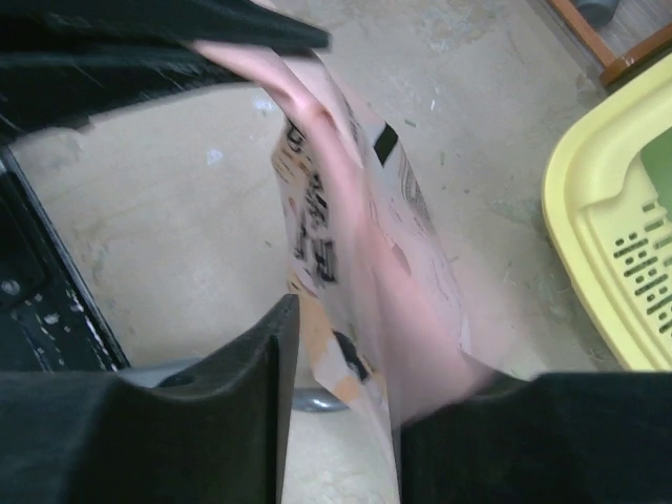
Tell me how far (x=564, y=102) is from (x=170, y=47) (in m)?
0.363

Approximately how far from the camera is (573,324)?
1.144ft

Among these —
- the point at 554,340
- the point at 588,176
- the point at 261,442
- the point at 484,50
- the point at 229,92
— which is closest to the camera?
the point at 261,442

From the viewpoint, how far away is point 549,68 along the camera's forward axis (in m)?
0.368

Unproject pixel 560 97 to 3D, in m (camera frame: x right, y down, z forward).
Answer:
(0.194, -0.143, 0.364)

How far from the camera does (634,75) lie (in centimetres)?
33.5

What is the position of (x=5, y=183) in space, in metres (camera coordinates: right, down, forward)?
(-0.353, -0.078, 0.426)

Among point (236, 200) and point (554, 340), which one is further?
point (236, 200)

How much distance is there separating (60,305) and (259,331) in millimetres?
398

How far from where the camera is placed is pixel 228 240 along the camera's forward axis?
394 millimetres

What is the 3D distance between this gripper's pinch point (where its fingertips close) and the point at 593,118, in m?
0.236

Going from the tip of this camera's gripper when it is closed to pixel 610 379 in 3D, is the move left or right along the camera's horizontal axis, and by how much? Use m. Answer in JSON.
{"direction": "right", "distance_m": 0.024}

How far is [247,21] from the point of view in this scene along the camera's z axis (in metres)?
0.115

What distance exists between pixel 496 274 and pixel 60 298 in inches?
16.53

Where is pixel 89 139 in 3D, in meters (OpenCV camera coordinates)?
(-0.262, -0.122, 0.422)

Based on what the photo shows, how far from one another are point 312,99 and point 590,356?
343 millimetres

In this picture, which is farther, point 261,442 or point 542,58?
point 542,58

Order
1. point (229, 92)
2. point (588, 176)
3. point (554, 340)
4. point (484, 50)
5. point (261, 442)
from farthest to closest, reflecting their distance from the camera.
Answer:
point (229, 92) → point (484, 50) → point (554, 340) → point (588, 176) → point (261, 442)

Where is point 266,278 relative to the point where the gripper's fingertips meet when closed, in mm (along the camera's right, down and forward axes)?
(-71, 4, 236)

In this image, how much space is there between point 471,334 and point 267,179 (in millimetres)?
235

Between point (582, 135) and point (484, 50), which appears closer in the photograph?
point (582, 135)

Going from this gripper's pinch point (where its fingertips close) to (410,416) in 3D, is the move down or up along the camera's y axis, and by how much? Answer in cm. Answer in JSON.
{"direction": "down", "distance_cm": 1.9}

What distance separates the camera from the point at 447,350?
0.304ft

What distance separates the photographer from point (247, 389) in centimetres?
7.1

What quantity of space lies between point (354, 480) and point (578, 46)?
435 millimetres

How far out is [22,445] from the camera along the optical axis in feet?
0.102

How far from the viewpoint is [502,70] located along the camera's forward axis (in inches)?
14.68
